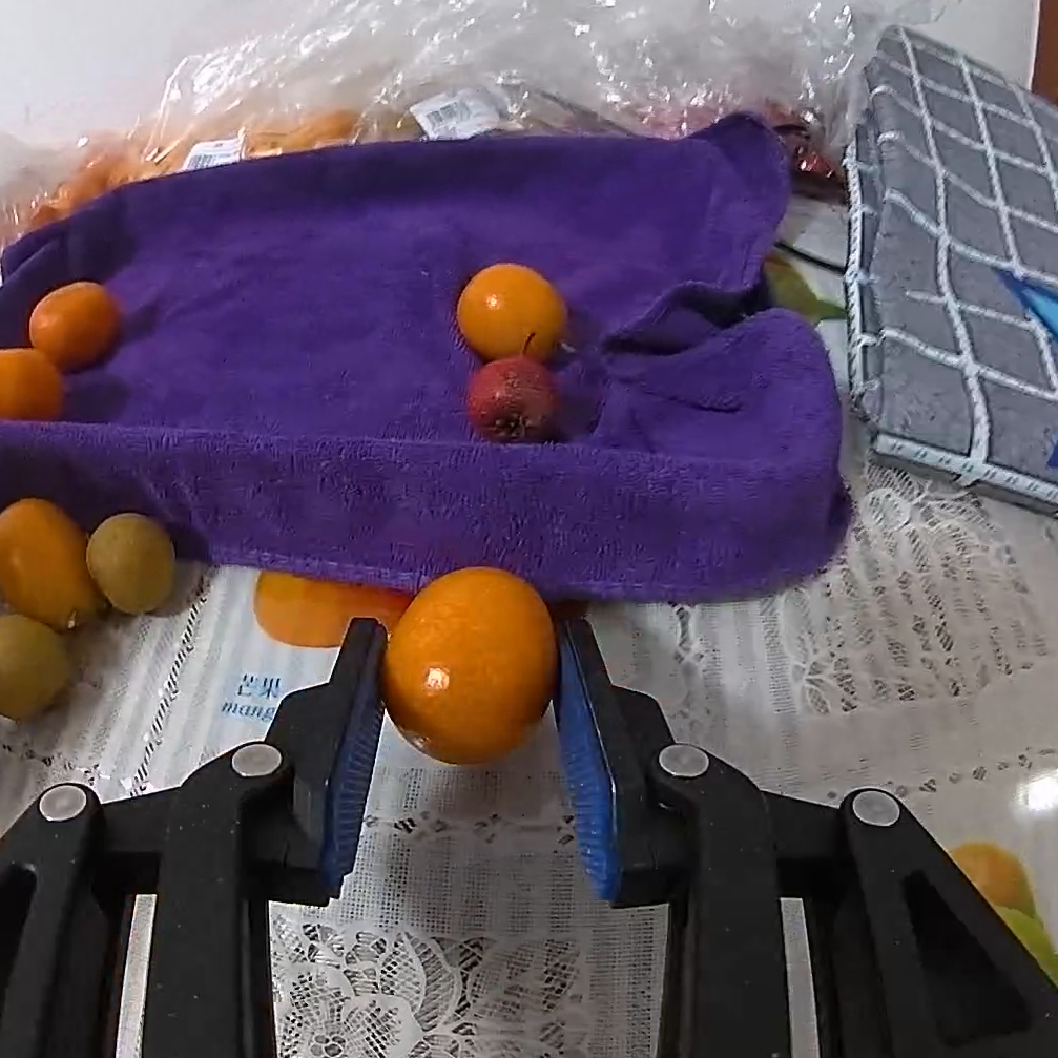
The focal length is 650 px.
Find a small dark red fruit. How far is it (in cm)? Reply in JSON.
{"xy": [512, 396], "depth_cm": 15.9}
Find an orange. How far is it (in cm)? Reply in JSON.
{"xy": [471, 651], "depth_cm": 9.8}
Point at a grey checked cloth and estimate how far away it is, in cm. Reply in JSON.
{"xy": [973, 178], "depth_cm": 20.9}
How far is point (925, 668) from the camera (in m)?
0.119
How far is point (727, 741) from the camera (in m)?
0.118
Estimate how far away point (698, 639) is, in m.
0.137
